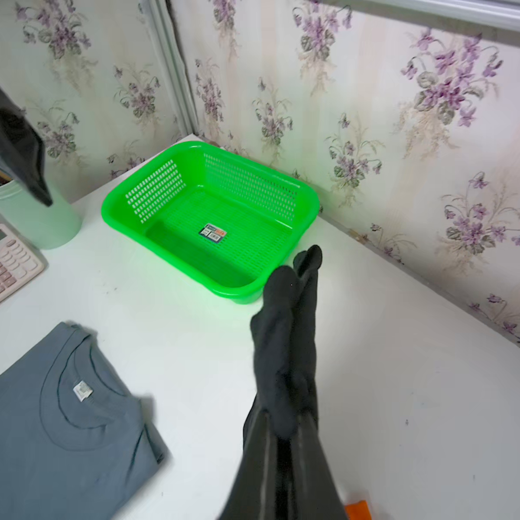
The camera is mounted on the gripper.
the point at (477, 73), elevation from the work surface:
11.9 inches
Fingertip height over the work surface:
14.2 inches
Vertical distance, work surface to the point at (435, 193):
5.6 inches
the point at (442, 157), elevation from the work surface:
7.7 inches
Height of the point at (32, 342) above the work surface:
0.0 inches
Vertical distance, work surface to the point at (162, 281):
0.0 inches
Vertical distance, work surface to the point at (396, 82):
10.4 inches
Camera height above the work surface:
18.3 inches
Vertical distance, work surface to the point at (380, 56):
11.4 inches
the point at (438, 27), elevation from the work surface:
13.1 inches
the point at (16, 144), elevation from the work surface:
15.5 inches
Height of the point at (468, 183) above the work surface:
6.9 inches
